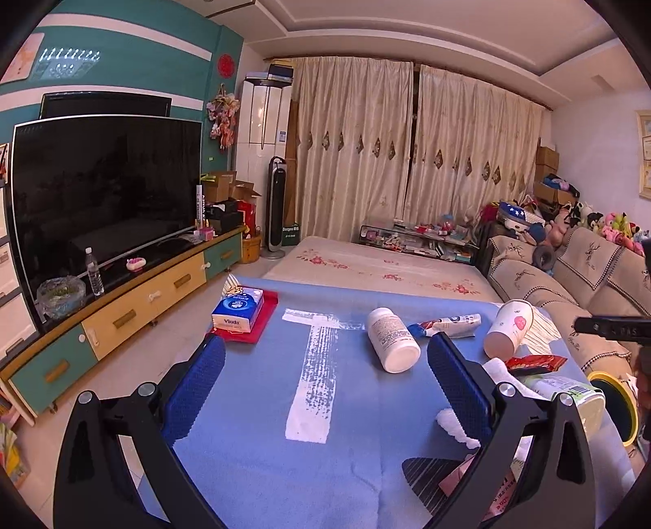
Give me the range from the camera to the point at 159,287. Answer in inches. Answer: 48.3
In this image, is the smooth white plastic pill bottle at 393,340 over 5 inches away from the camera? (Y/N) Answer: Y
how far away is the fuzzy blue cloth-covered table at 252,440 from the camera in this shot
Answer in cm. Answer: 17.7
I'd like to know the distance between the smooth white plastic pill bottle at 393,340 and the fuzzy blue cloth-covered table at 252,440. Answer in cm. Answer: 18.3
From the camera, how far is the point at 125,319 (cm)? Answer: 98.0
